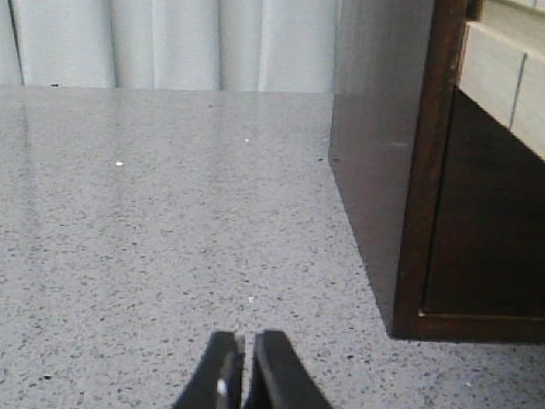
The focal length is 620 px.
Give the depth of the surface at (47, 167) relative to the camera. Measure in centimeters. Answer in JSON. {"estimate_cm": 47.6}
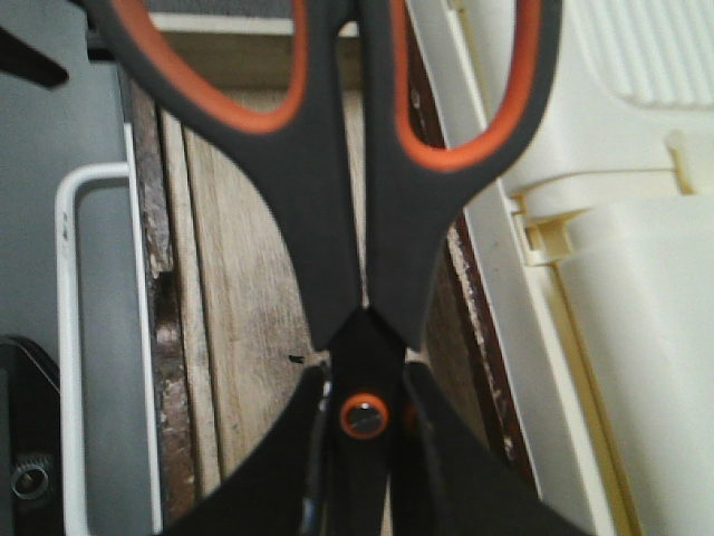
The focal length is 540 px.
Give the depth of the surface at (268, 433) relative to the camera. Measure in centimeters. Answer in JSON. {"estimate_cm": 8.7}
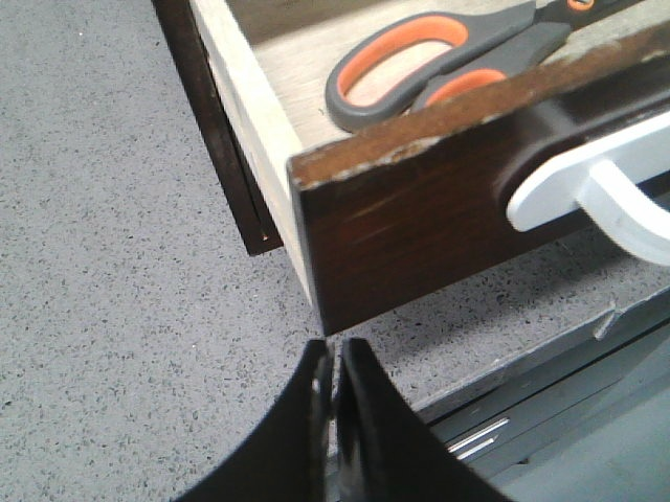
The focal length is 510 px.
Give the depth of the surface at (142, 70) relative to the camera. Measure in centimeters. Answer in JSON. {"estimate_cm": 43.6}
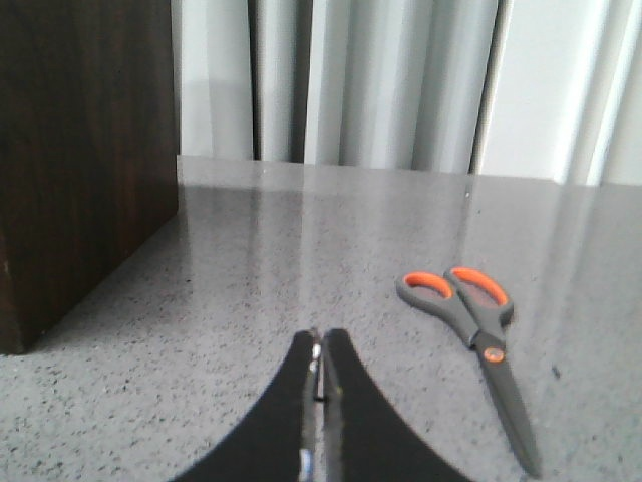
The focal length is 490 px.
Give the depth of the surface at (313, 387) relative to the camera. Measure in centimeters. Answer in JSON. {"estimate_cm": 9.0}
